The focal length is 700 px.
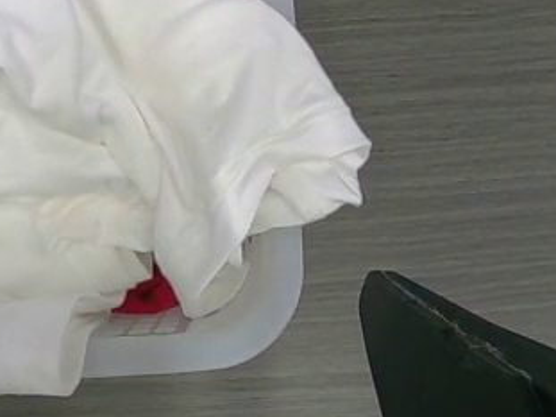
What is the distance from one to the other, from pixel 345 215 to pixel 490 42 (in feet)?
0.424

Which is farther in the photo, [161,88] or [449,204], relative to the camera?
[449,204]

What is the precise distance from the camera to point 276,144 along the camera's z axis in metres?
0.253

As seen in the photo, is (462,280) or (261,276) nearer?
(261,276)

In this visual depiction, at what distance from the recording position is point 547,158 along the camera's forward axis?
1.285 feet

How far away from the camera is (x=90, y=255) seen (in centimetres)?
27.7

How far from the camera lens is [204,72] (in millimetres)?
257

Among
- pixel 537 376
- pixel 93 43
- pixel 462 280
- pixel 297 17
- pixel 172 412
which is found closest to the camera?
pixel 537 376

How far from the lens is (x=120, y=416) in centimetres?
34.4

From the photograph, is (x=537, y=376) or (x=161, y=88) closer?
(x=537, y=376)

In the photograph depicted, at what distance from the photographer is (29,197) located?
26.1 centimetres

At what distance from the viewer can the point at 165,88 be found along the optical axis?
259 mm

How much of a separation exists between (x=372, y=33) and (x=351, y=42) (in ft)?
0.044

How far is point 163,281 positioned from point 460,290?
157 millimetres

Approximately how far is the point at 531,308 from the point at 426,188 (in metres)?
0.078

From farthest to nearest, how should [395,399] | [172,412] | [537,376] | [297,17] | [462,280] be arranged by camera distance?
[297,17]
[462,280]
[172,412]
[395,399]
[537,376]

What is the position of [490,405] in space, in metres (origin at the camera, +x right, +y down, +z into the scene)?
(0.028, 0.026, 0.100)

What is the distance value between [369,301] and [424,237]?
0.231 meters

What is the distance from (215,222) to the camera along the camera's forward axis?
252 mm

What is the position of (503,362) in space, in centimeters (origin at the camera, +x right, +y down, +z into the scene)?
(2.9, 2.0, 9.8)

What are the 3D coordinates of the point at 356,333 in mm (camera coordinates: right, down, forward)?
(38, 63, 363)

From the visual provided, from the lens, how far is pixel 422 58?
402mm

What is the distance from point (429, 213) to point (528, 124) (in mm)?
74
